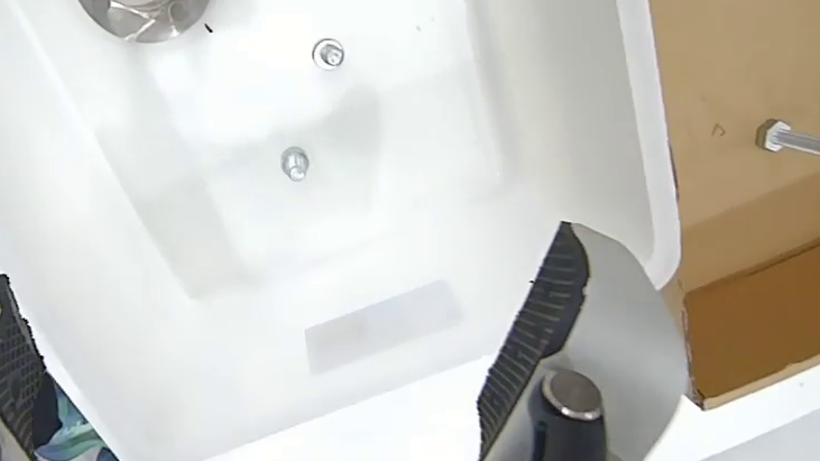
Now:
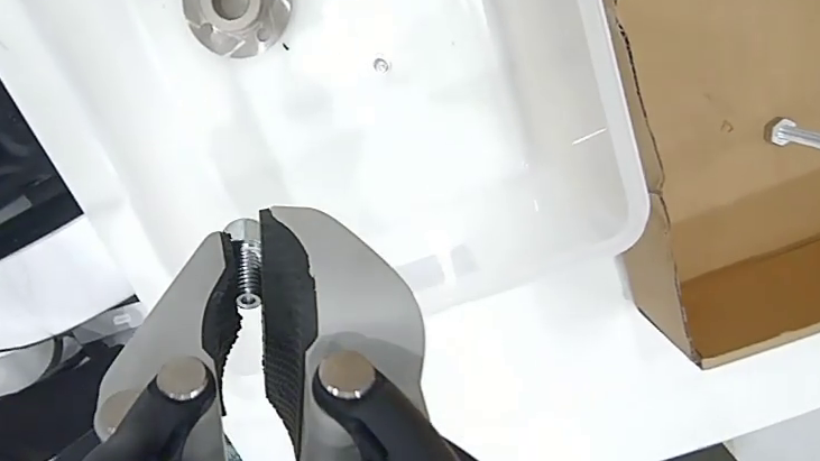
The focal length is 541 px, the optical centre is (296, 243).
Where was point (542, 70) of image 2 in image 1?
[524, 61]
